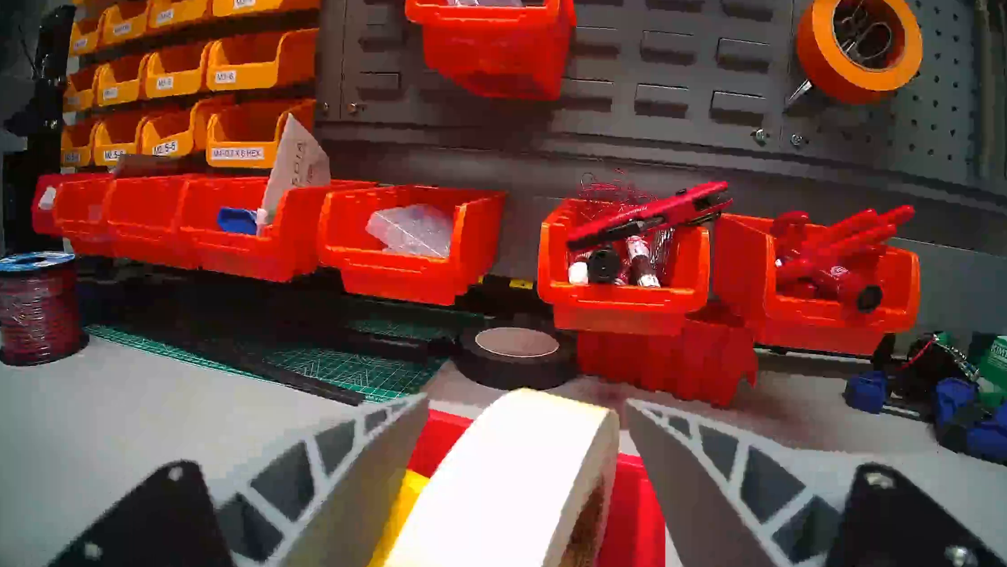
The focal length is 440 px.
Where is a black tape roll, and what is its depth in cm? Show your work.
Pixel: (505, 358)
Endpoints: (453, 357), (575, 357)
Size in the image = 575 − 453 = 122 px
Real size ≈ 10.9 cm
Distance from the camera = focal length × real size / size in the image = 440 × 10.9 / 122 = 39.3 cm
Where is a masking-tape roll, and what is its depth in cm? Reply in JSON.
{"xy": [857, 85], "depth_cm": 32.7}
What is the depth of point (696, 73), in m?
0.40
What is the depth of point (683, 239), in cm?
28.4
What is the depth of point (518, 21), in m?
0.27
